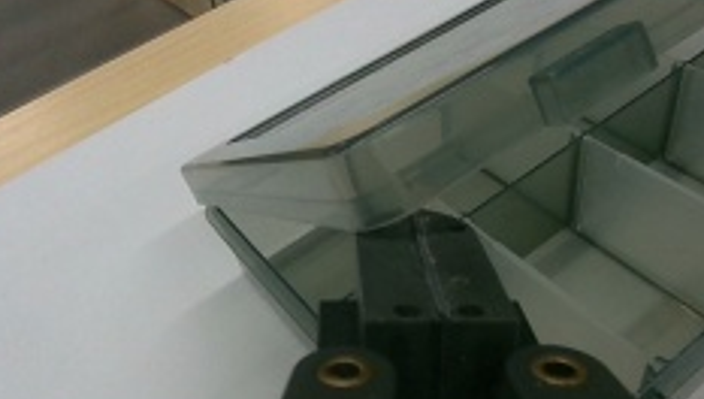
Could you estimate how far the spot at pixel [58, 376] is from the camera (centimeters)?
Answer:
21.3 cm.
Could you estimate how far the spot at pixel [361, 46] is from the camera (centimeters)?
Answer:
32.5 cm.
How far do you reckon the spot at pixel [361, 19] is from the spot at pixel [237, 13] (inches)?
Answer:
4.3 in.
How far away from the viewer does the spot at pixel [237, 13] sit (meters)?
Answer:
0.418 m.
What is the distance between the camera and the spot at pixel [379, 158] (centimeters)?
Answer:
9.3 cm.
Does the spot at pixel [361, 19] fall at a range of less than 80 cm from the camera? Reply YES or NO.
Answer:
YES.
